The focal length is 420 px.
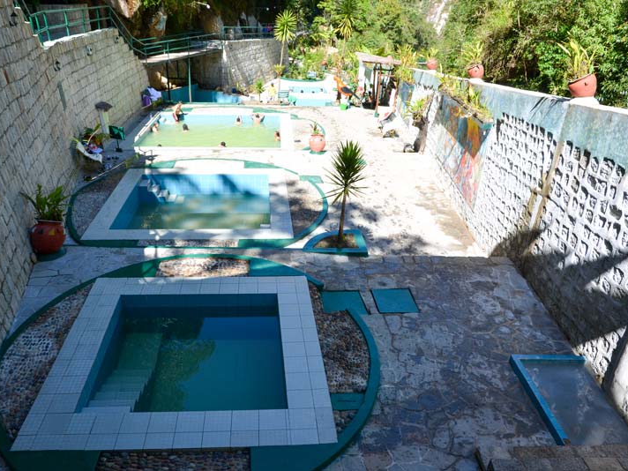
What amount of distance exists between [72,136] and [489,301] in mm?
11384

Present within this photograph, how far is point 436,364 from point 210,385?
312 cm

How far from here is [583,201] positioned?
629 cm

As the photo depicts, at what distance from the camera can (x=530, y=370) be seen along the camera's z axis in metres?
5.91

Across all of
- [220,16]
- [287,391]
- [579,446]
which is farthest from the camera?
[220,16]

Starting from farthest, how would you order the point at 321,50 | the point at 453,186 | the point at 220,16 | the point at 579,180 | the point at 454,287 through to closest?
the point at 321,50 > the point at 220,16 > the point at 453,186 > the point at 454,287 > the point at 579,180

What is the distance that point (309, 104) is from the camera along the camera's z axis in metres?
27.4

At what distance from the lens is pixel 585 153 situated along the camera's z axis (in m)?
6.36

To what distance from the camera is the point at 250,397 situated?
5596 mm

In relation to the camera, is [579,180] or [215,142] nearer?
[579,180]

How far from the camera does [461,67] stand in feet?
50.7

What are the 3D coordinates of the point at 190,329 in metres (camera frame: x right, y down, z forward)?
(-2.02, 1.53, 6.85)

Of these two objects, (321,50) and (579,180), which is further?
(321,50)

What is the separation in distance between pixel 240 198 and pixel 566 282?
28.2 feet

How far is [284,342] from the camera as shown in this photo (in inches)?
238

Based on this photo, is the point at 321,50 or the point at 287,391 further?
the point at 321,50

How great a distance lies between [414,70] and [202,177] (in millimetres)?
9397

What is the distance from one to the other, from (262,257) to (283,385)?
3.00 meters

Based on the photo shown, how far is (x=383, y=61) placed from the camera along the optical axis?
58.7ft

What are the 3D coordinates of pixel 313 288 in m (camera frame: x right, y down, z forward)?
(-0.01, 0.93, 7.37)

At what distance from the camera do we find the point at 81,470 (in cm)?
424

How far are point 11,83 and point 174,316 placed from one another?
560 cm

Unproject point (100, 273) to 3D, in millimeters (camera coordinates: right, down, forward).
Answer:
(-3841, 691, 7553)
